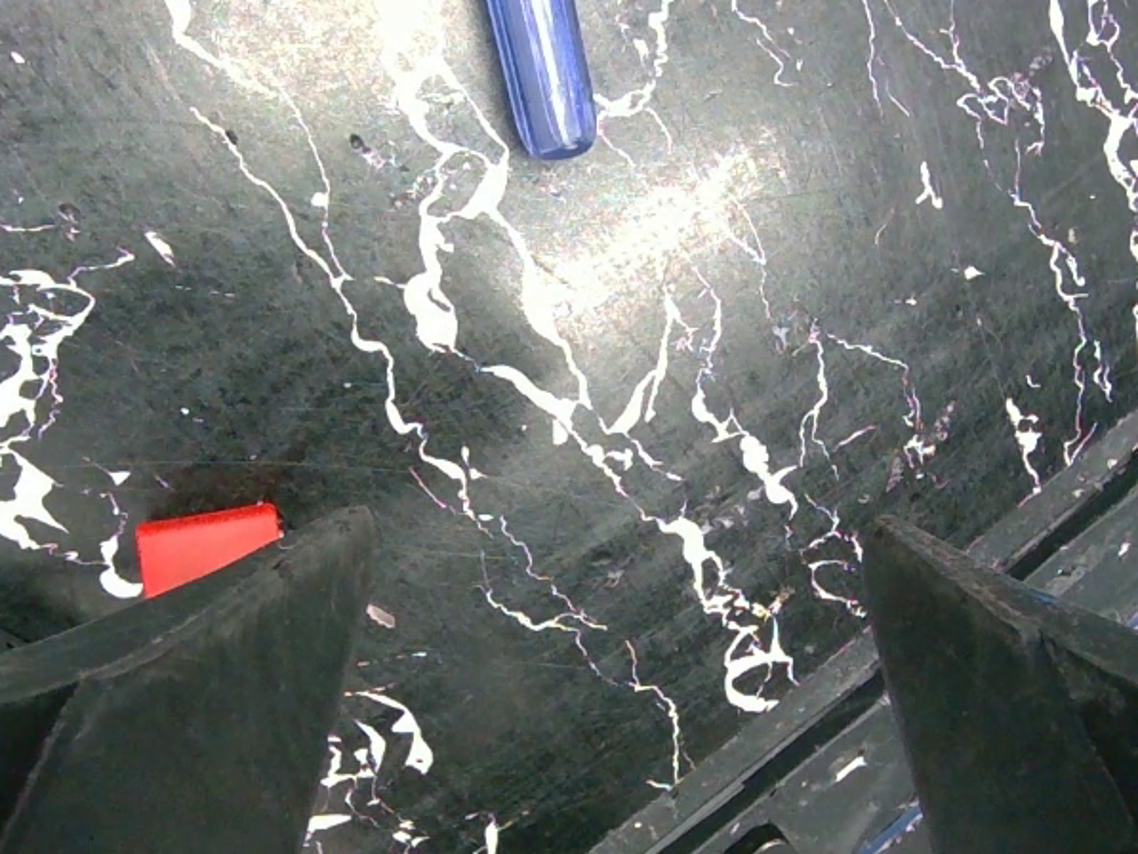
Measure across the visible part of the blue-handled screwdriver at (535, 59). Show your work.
Physical span ≈ 2.0 cm
Edge pixels: (503, 66), (584, 49)
Span in the image = √((584 − 503)² + (66 − 49)²) = 83 px
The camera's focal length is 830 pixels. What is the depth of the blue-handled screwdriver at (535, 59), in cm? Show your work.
Depth = focal length × physical span / span in the image = 830 × 2.0 / 83 = 20.0 cm
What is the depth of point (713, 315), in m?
0.245
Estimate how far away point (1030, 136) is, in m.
0.270
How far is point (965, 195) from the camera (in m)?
0.267
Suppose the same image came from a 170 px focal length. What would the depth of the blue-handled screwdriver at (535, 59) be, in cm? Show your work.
Depth = focal length × physical span / span in the image = 170 × 2.0 / 83 = 4.1 cm
